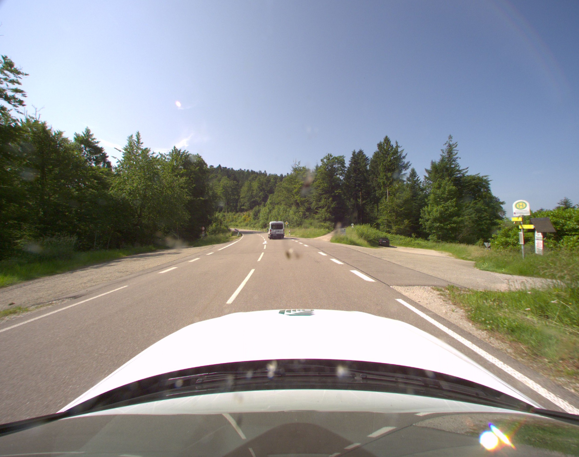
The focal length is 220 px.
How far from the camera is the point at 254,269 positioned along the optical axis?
26.8 feet

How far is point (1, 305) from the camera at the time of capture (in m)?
6.09

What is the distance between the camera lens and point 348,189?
70808 millimetres

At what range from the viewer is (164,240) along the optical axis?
115ft

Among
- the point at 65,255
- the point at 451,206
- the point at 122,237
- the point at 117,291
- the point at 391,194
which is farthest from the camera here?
the point at 391,194

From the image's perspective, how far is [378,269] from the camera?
7758mm

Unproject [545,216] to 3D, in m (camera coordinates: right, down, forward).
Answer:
(12.83, -0.56, 11.02)

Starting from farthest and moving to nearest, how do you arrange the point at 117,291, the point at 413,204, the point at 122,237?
the point at 413,204, the point at 122,237, the point at 117,291

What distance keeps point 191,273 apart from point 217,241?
925 inches

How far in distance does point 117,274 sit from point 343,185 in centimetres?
5837

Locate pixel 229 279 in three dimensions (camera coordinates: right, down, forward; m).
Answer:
(-1.98, 1.59, 6.69)

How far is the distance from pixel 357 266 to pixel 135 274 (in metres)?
8.76

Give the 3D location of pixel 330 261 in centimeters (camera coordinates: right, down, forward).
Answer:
(164, 150, 963)

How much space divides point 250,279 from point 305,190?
218 feet

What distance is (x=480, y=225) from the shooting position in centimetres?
5283

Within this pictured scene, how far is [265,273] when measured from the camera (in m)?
7.30

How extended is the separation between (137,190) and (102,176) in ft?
15.9

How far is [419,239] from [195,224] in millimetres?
51194

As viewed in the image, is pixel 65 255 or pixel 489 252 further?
pixel 65 255

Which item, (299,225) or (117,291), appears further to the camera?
(299,225)

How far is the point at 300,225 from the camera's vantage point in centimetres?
5600

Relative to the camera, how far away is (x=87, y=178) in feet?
86.1

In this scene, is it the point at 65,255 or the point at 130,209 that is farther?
the point at 130,209
